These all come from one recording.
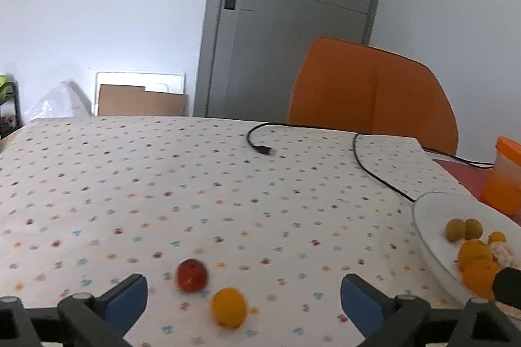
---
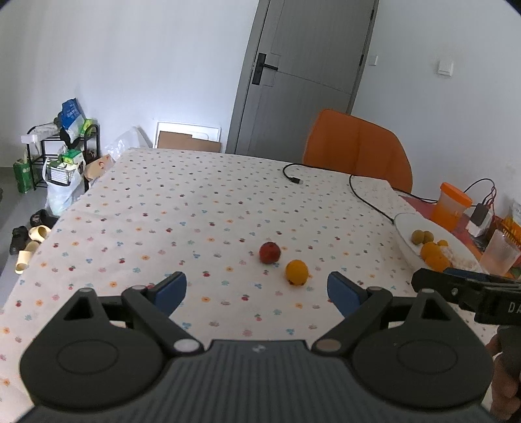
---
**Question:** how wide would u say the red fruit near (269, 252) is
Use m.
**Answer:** Just about 0.024 m.

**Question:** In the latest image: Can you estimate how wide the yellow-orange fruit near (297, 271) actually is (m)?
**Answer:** Somewhere near 0.025 m.

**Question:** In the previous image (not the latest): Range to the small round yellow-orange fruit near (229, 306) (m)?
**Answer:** That's 0.213 m.

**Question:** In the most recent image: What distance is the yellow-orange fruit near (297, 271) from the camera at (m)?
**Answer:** It's about 0.244 m away.

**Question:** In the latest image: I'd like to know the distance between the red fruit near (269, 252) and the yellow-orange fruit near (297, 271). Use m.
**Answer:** Best guess: 0.038 m.

